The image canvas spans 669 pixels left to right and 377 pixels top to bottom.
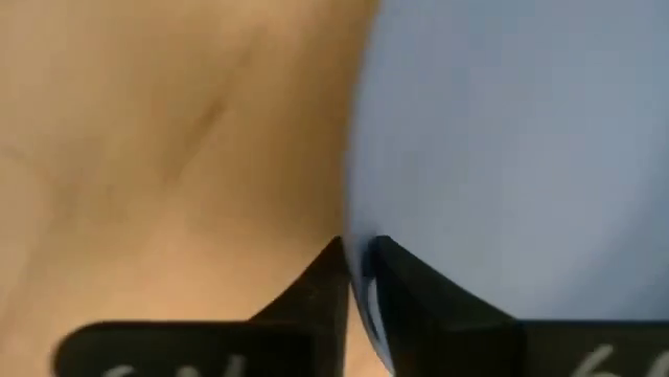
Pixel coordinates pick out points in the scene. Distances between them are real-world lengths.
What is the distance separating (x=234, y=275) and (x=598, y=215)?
0.160m

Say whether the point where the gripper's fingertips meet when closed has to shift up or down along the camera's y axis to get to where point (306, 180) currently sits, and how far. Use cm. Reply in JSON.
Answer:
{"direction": "up", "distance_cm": 2.2}

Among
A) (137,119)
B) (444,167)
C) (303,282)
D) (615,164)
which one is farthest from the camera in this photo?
(615,164)

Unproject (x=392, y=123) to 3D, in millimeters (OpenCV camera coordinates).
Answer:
(19, -21, 107)

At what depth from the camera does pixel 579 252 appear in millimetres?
154

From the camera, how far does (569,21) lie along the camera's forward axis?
115mm

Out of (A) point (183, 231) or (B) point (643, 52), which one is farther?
(B) point (643, 52)

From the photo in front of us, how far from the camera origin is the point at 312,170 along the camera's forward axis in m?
0.113

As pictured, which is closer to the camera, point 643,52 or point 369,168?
point 369,168

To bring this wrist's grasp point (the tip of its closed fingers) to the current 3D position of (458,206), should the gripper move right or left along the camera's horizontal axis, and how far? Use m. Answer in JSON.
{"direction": "right", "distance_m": 0.036}

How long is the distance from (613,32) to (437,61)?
0.074 metres

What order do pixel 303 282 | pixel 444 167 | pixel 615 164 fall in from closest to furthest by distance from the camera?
pixel 303 282
pixel 444 167
pixel 615 164

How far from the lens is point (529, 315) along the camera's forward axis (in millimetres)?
151

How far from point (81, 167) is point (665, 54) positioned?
0.209 metres

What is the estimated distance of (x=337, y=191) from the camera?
0.117 meters

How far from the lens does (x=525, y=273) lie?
0.146 m

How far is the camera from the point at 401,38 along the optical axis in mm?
99

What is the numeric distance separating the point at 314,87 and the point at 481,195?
7.4 centimetres

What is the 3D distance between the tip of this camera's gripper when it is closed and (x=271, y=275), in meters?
0.036

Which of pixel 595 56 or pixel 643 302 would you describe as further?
pixel 643 302

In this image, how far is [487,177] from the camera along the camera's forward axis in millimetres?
127

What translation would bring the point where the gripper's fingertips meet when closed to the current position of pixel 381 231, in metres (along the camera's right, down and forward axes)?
(0.006, -0.005, 0.005)

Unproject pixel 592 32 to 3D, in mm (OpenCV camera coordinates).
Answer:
(94, -57, 120)

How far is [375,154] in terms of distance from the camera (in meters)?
0.108

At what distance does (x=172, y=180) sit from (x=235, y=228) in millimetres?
25

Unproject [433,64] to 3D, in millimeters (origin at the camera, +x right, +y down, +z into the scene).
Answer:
(32, -40, 106)

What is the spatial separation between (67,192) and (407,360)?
10.3 cm
